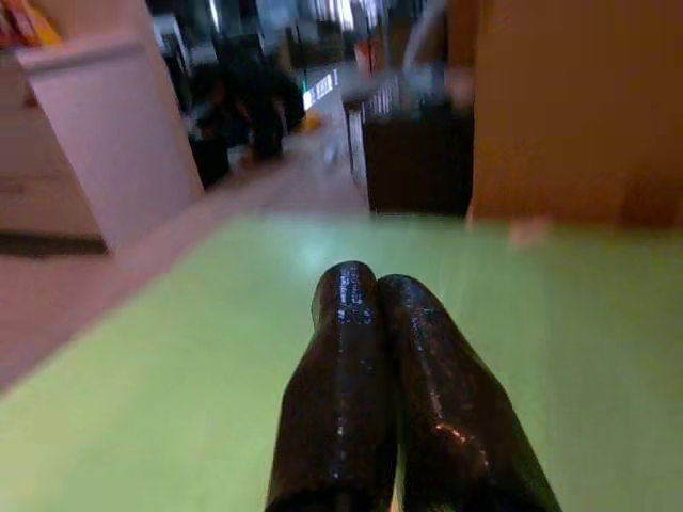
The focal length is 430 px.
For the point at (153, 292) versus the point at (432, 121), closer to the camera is the point at (153, 292).
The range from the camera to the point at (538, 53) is thirty-nine centimetres.
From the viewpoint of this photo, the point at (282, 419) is six centimetres away.
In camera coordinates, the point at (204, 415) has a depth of twenty-eight centimetres.
